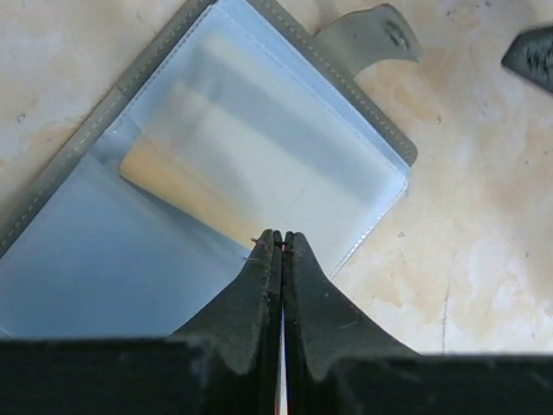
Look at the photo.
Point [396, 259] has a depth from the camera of 222 mm.
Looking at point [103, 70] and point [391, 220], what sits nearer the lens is point [103, 70].
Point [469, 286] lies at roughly 239 mm from the camera.
